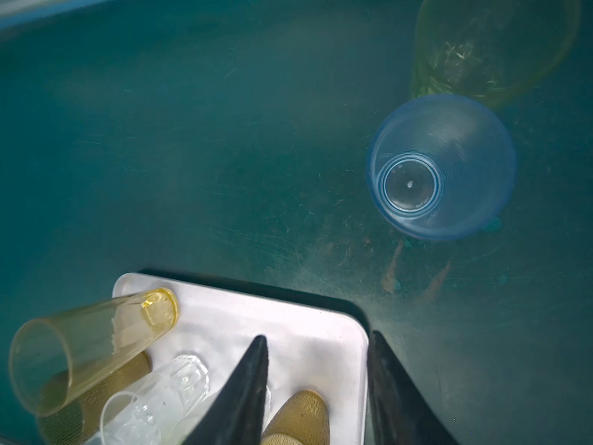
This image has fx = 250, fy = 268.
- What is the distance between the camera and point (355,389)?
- About 30.3 cm.
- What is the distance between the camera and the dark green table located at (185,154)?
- About 37.1 cm.
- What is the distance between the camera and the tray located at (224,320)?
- About 35.8 cm.
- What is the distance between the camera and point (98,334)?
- About 27.6 cm.
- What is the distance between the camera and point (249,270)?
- About 34.5 cm.
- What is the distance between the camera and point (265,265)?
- About 33.7 cm.
